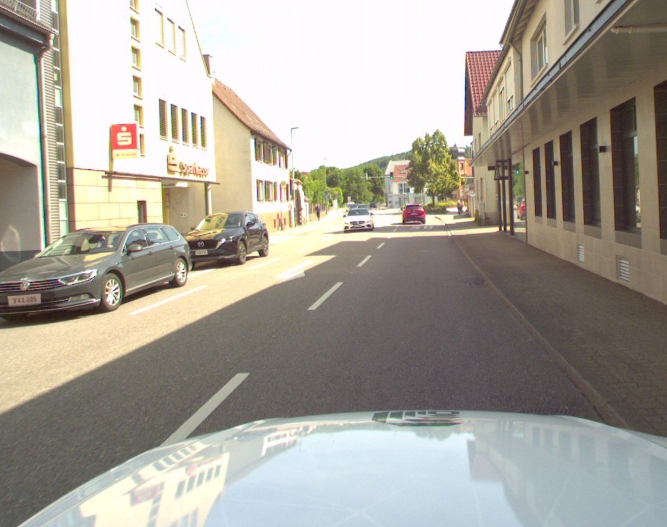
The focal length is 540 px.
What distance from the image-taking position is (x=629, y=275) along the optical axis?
796 centimetres

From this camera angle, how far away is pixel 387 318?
7427mm

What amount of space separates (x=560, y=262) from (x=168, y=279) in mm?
8412

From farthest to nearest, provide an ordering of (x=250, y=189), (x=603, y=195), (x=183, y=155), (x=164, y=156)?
(x=250, y=189), (x=183, y=155), (x=164, y=156), (x=603, y=195)

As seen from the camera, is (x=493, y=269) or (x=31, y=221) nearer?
(x=493, y=269)

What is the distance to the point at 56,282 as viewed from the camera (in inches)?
355

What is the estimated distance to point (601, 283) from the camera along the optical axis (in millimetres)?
8274

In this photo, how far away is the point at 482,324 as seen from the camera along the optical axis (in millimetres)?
6808

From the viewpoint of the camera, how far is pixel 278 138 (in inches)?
1784

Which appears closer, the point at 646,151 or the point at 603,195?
the point at 646,151

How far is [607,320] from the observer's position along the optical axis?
6013 mm

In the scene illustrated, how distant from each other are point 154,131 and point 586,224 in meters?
16.2

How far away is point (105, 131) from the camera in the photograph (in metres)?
17.6

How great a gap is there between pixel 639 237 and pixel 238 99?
39.3 m

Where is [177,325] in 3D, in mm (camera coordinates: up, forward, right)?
(-783, 7717, -2021)

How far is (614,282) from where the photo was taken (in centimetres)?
833

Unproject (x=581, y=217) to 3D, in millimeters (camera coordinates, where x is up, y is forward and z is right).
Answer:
(938, 10669, 5238)

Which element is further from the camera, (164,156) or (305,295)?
(164,156)

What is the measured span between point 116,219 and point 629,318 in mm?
16119

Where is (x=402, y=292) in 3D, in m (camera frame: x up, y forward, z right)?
(-0.49, 9.56, 1.28)

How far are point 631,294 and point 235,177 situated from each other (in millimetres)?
29278

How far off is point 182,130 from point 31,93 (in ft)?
30.1

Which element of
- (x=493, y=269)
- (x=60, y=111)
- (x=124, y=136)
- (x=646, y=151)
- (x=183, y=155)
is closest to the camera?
(x=646, y=151)
